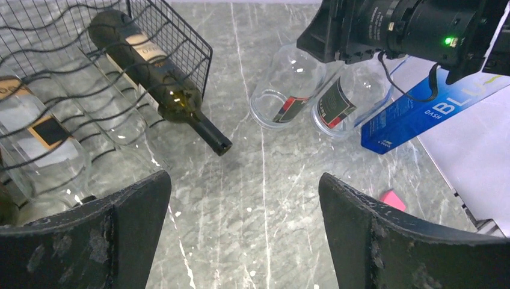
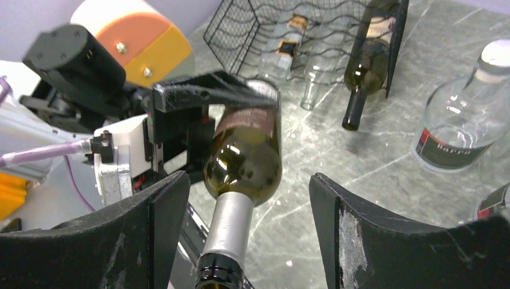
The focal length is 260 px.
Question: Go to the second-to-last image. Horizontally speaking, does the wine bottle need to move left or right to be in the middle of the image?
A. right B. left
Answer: A

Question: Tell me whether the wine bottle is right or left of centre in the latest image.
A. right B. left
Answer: A

